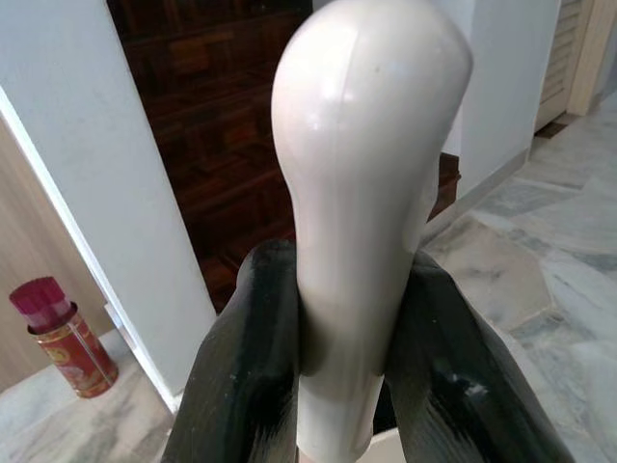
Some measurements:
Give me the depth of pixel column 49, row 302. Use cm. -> 85.8 cm
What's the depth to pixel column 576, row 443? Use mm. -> 771 mm
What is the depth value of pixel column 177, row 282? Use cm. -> 72.0 cm
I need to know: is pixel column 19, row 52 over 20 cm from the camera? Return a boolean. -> true
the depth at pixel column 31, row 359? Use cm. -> 104.9 cm
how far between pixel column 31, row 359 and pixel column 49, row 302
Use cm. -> 31.9 cm
